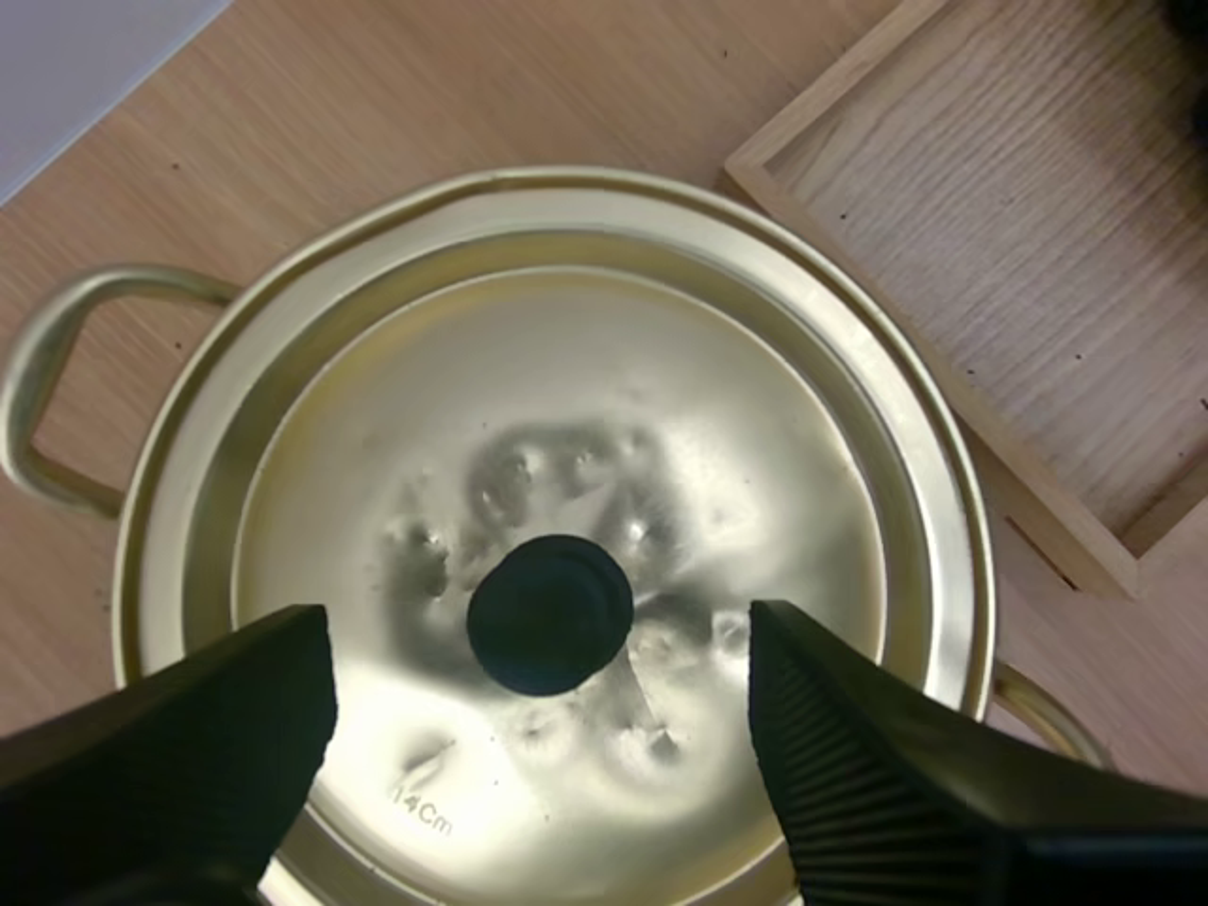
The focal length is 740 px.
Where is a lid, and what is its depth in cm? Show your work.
Location: (601, 357)
Opposite edges: (123, 539), (983, 535)
Apparent span = √((983 − 123)² + (539 − 535)²) = 860 px
True span ≈ 16.7 cm
Distance = focal length × true span ÷ apparent span = 740 × 16.7 ÷ 860 = 14.4 cm
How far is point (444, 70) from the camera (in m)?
0.223
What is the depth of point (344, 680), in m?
0.144
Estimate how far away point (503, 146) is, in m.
0.221
